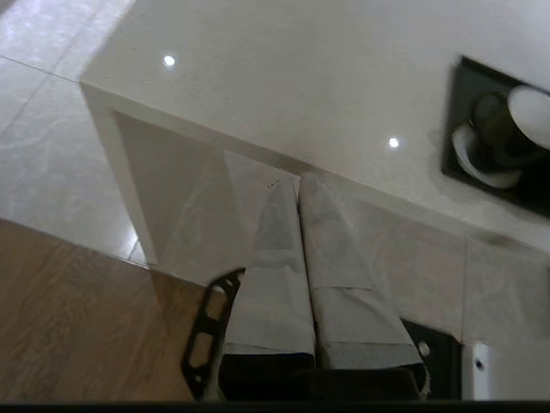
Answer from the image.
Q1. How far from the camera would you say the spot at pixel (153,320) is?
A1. 4.1 feet

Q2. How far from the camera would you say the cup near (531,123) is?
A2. 1.6 feet

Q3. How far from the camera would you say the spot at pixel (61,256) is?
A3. 4.1 feet

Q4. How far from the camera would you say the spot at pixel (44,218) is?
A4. 4.4 feet

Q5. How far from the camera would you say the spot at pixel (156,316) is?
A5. 4.1 feet

